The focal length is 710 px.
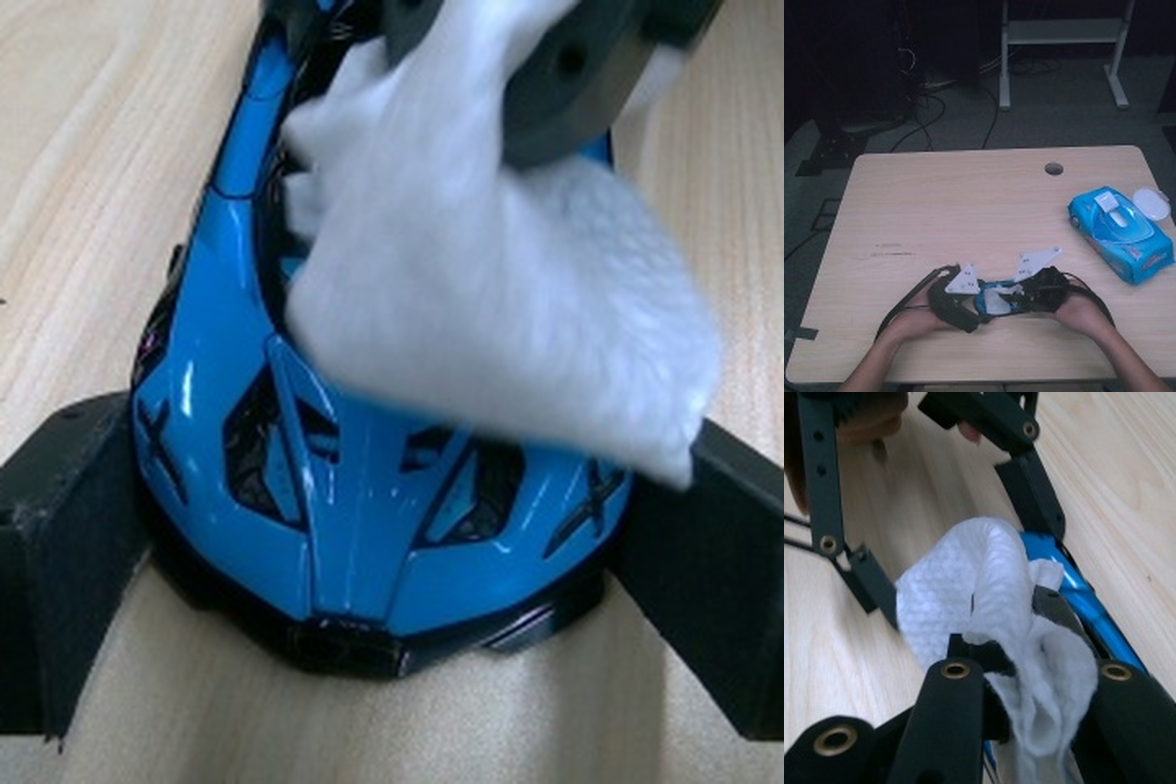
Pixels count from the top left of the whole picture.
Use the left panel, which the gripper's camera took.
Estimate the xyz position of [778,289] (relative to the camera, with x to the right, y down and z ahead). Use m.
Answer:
(0.067, -0.018, 0.133)

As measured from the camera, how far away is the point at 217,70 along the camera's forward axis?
157mm

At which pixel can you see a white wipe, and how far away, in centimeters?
(498, 295), 6.0 centimeters

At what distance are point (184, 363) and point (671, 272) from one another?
5.4 cm

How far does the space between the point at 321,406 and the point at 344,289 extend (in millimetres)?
21

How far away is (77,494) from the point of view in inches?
2.67

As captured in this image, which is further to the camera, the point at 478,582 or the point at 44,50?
the point at 44,50

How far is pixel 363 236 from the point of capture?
6.3cm

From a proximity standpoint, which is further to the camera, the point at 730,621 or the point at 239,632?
the point at 239,632

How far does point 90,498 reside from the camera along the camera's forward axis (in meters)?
0.071

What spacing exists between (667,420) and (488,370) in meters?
0.019

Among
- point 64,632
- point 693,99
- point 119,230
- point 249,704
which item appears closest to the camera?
point 64,632

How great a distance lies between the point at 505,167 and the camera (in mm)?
70

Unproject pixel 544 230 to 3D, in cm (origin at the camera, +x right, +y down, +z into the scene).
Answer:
(1.3, -1.5, 6.6)

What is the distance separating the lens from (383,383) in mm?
66

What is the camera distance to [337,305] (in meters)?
0.065

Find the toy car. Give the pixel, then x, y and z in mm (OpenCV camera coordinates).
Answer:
(367, 505), at (-3, 13, 80)

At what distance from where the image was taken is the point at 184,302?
0.086m

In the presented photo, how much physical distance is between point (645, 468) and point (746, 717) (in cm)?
2.5
